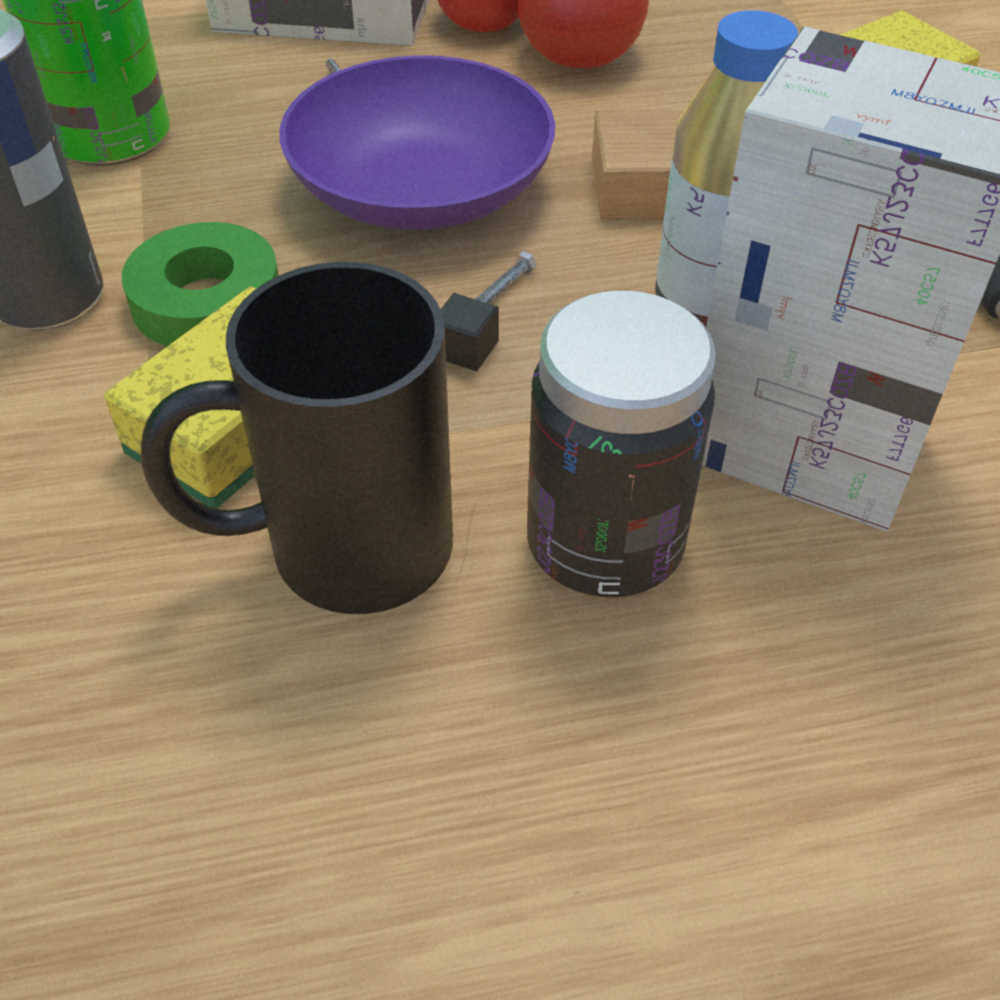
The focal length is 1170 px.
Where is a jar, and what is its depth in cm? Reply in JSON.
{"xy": [617, 441], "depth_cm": 37.8}
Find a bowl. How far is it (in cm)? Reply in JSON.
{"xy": [417, 140], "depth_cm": 64.0}
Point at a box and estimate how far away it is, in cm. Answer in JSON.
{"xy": [850, 268], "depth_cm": 39.0}
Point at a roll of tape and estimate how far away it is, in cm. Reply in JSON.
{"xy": [189, 265], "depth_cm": 55.9}
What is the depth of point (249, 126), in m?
0.66
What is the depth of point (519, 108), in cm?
62.3
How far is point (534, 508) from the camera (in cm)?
43.0
